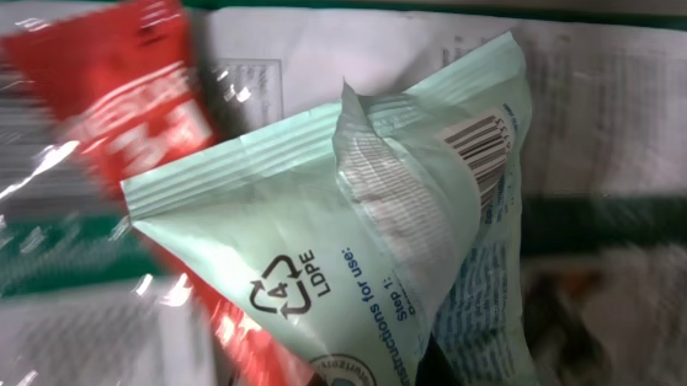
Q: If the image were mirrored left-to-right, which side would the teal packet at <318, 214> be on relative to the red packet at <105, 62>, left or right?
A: Left
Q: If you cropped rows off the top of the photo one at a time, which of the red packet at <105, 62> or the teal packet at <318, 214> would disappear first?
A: The red packet
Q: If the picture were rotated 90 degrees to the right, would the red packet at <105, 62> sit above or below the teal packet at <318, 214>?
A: Above
